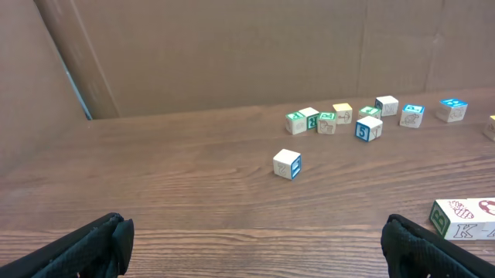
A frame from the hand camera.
> Relative to the hand, does the white cube at pixel x=288, y=162 fall on the left or right?
right
> How far must I push the gripper forward so the fingertips line up with the football cube at pixel x=368, y=124? Give it in centimetres. Digits only.
31.0
> How far ahead along the tool axis is the white cube at pixel x=288, y=162 from the TCP? Give it in centimetres. Digits only.
23.3
> Is the football cube at pixel x=368, y=124 on the gripper's right or left side?
right
